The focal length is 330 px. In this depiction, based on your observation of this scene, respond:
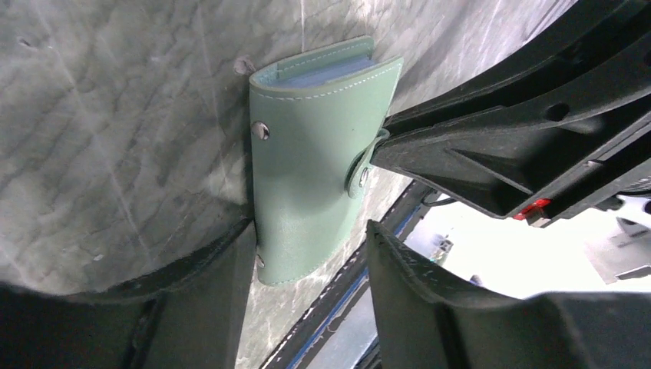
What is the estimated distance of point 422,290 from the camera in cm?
7.3

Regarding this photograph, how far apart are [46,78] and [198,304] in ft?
0.198

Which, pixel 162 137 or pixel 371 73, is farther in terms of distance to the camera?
pixel 371 73

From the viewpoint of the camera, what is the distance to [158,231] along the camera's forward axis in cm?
11.6

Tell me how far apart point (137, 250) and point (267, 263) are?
0.062 meters

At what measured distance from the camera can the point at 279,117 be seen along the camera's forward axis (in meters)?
0.112

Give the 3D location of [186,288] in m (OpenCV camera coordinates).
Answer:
(-0.031, 0.023, 0.074)

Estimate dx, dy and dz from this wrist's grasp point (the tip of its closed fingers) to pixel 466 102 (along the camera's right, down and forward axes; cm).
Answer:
(7.5, -5.8, 1.1)

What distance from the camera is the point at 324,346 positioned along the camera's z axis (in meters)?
0.386

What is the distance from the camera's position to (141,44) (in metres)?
0.082

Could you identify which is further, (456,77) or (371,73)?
(456,77)

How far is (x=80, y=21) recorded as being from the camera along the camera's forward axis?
7.0 cm

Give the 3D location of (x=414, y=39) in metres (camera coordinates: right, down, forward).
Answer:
(0.051, -0.083, 0.186)

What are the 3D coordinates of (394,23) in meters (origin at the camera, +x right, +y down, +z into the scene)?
(0.035, -0.080, 0.162)

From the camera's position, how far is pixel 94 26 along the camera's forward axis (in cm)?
7.2

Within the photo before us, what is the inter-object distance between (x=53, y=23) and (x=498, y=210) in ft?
0.624

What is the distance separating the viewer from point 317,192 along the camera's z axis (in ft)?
0.454

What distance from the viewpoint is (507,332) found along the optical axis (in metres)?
0.041

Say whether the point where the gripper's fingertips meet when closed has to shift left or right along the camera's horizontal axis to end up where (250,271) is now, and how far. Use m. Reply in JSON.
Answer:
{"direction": "left", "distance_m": 0.024}

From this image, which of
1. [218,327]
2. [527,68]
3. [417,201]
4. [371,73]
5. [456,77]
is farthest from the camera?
[417,201]

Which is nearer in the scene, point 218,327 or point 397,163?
point 218,327

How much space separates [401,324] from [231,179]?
0.083 meters

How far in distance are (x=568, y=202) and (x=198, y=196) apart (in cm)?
17.3

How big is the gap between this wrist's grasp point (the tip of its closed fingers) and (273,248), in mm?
21

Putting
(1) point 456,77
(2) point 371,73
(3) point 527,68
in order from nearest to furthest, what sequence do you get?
(2) point 371,73, (3) point 527,68, (1) point 456,77

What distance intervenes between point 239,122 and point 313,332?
0.904ft

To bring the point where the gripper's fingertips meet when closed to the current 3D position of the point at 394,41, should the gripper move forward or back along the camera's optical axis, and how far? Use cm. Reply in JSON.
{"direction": "forward", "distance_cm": 2.1}
